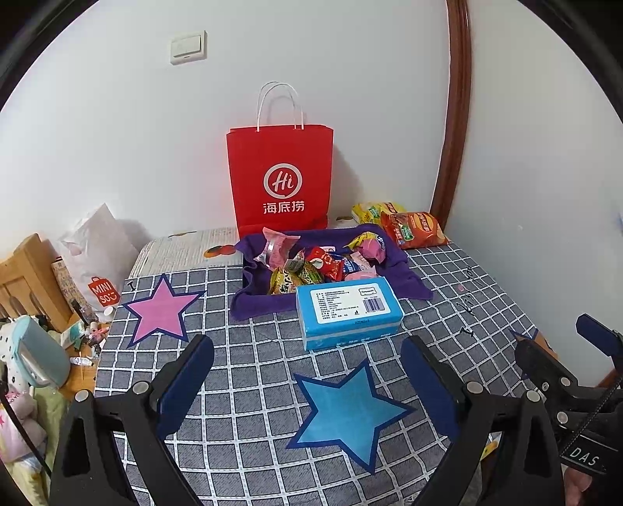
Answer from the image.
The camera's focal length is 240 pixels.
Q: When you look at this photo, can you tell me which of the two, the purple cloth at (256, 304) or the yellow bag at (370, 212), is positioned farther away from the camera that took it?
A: the yellow bag
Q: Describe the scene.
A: A table with a dark checkered cloth stands in a corner against pale walls, with pink and blue star shapes lying on it. Colourful snack packets sit in a purple cloth-like holder, near a blue and white box and a red paper bag. Dark gripper arms reach in from the bottom and right.
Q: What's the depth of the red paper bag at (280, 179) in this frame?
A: 49.6 cm
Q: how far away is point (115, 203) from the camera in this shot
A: 50.0 cm
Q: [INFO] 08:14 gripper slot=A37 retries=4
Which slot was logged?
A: Slot A37
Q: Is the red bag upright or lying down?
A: The red bag is standing upright.
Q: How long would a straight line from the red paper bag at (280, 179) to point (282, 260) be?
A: 18.1 cm
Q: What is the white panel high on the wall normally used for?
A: Switching lights on and off
